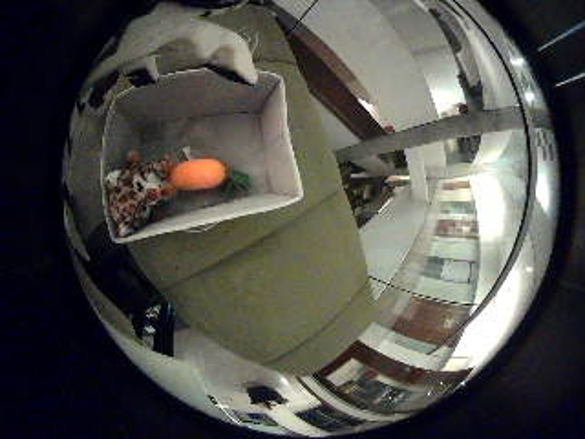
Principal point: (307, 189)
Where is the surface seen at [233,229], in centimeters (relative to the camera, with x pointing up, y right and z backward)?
(-11.7, -19.6, -32.0)

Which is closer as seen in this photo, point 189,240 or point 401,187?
point 189,240

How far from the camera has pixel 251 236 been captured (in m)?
0.34

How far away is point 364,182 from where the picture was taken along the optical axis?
6.11 metres

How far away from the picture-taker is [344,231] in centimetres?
54.6

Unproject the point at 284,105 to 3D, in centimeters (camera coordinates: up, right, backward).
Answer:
(14.1, -4.1, -21.8)

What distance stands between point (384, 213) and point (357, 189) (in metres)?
1.82

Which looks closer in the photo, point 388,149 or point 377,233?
point 377,233

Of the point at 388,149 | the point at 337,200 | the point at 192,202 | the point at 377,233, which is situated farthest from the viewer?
the point at 388,149

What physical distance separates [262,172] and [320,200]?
0.760ft

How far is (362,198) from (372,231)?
251.7 centimetres

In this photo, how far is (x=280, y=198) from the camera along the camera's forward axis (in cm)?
25.1

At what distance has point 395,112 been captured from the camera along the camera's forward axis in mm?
3301

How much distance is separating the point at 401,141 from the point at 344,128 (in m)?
2.00

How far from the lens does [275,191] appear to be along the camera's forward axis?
1.072 ft

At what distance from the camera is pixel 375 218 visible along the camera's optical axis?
4180 mm

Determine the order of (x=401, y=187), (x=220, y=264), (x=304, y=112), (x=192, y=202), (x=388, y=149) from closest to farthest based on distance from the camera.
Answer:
(x=192, y=202) < (x=220, y=264) < (x=304, y=112) < (x=388, y=149) < (x=401, y=187)

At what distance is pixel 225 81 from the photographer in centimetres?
17.8

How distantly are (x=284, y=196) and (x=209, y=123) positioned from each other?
0.872ft

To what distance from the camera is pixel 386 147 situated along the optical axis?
4.23 meters

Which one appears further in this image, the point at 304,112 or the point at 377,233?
the point at 377,233

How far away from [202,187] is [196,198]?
5.5 centimetres

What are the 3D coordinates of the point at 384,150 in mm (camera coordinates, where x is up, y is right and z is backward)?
(1219, 2750, -4375)
